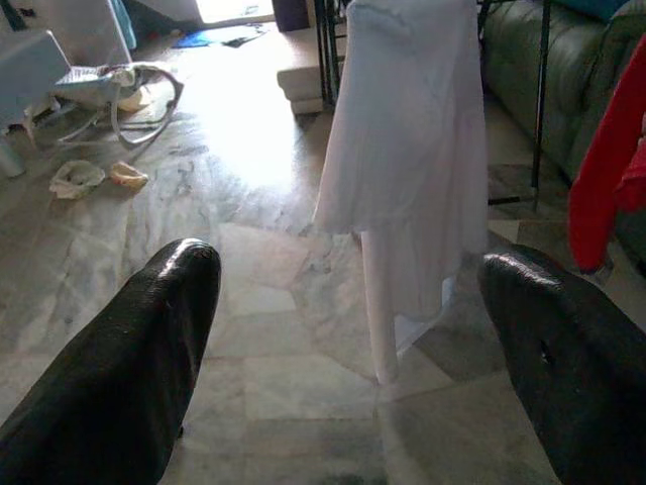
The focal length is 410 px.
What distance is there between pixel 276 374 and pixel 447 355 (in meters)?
0.377

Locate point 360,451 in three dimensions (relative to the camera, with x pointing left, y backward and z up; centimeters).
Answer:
(-6.5, -77.0, -39.3)

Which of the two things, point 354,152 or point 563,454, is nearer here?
point 563,454

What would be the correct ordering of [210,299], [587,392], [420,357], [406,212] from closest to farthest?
[587,392]
[210,299]
[406,212]
[420,357]

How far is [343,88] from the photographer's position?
0.443 metres

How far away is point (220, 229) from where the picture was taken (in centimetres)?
127.2

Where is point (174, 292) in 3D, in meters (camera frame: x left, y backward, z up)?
(0.027, -0.073, -0.009)

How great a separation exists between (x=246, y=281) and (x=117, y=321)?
1.059 metres

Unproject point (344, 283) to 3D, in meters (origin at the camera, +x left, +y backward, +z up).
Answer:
(-0.048, -1.065, -0.107)

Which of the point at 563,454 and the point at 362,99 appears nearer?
the point at 563,454

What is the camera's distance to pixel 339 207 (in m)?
0.498

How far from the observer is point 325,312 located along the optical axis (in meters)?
1.002

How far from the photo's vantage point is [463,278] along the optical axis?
3.410 ft

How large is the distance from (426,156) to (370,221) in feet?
0.407

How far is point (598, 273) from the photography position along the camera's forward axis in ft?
3.287

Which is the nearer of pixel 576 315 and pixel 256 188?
pixel 576 315

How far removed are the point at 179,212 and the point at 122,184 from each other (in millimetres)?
325

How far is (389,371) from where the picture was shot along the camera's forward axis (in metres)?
0.794

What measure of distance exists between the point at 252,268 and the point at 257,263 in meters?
0.021

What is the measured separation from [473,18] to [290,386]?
764mm

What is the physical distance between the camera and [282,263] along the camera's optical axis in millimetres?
1139

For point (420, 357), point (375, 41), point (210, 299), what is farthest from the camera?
point (420, 357)

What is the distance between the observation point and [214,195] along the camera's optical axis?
1.406 m
